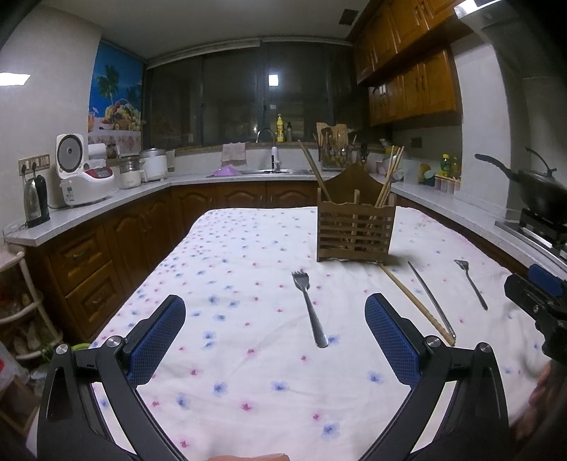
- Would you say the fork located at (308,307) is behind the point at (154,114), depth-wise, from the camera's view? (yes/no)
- No.
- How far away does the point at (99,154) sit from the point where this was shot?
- ~122.0 centimeters.
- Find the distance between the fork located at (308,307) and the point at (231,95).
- ~222.9 centimeters.
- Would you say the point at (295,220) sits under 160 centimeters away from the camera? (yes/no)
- Yes.
